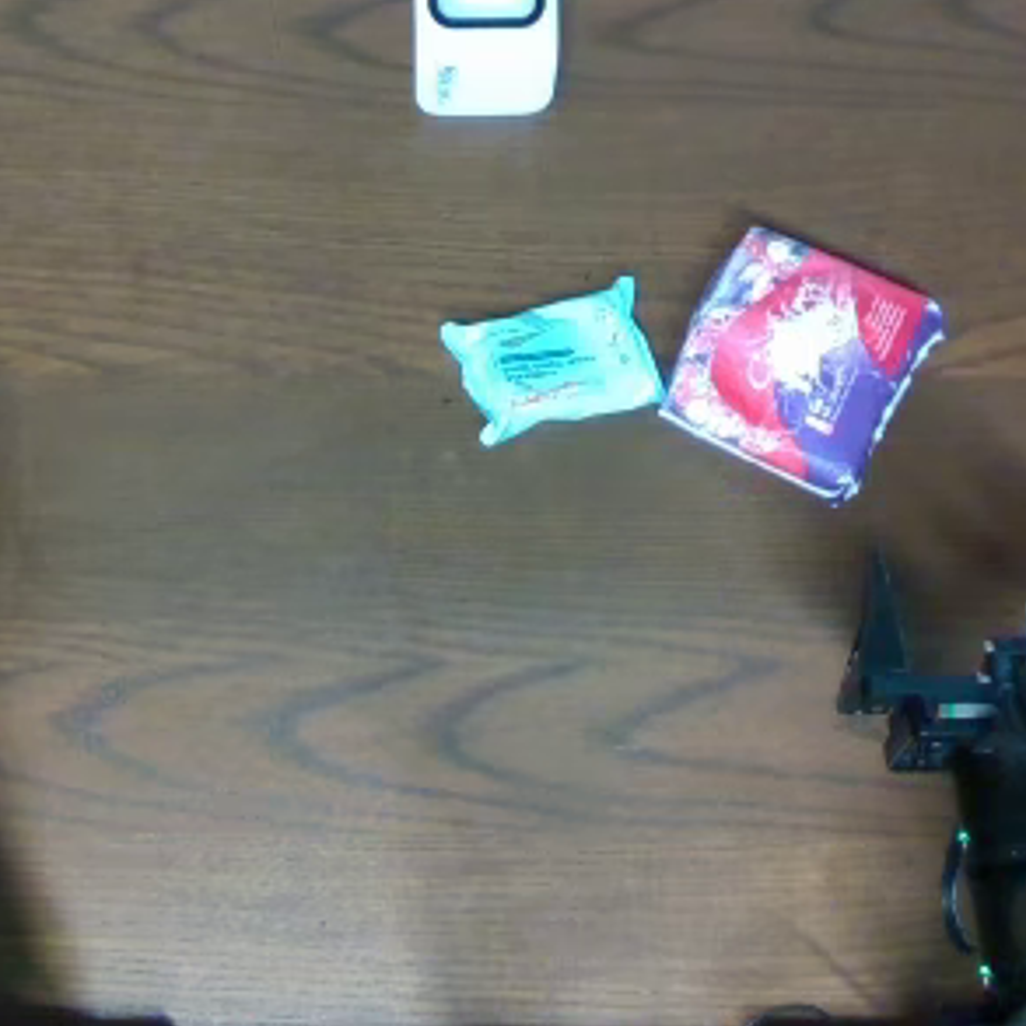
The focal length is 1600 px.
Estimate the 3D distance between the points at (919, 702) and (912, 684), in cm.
0.8
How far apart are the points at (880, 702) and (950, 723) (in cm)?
3.6
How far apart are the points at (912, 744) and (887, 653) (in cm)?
4.2
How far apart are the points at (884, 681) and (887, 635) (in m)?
0.025
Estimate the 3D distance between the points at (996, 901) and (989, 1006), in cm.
6.9
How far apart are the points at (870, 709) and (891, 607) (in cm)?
4.8
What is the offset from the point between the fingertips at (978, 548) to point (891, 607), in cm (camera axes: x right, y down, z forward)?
-5.2, 2.6, -3.2
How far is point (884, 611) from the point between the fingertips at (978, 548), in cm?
7.0
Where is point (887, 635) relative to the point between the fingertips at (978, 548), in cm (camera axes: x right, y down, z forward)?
-5.7, 3.7, -4.4
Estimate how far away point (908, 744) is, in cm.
71.4
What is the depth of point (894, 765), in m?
0.745
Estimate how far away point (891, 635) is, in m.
0.720
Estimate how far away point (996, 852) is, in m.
0.684
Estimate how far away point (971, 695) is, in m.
0.699
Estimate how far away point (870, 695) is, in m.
0.716
